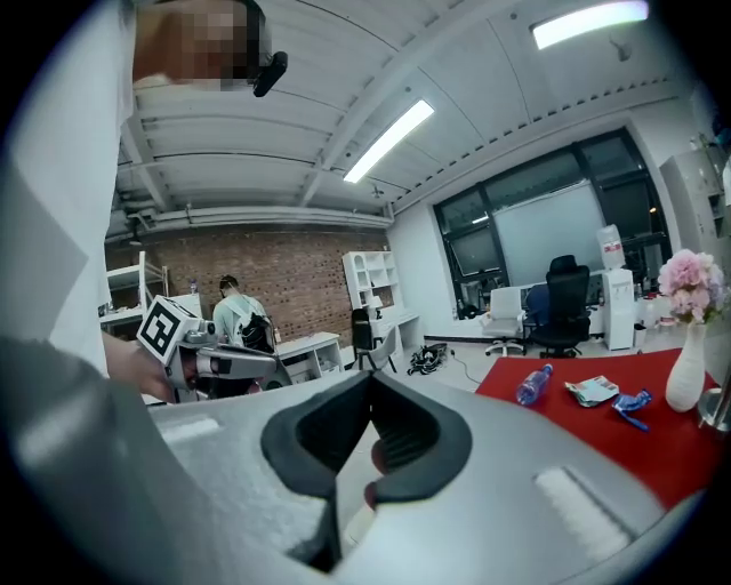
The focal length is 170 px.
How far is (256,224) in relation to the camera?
7.195ft

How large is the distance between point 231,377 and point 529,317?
8.883 feet

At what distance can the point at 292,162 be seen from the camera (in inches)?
64.34

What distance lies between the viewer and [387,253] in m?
3.267

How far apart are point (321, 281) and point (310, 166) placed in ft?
5.473

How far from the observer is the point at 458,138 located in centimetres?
171.2

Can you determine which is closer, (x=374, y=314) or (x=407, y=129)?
(x=407, y=129)

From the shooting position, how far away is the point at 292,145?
1.473m

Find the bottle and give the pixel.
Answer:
(532, 384)

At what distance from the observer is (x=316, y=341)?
206.1cm

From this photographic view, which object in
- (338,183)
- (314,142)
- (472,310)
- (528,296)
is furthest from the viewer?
(472,310)

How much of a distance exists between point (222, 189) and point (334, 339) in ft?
8.182

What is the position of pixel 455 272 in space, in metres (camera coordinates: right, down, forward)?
(1.577, -0.267, 3.014)

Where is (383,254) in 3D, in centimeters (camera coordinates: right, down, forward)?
(24.4, -61.3, 319.4)

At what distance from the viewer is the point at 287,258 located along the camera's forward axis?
7.964ft

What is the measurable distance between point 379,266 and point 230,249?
239.8 centimetres

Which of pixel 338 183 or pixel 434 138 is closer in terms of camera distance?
pixel 434 138

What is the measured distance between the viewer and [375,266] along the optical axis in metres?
3.069
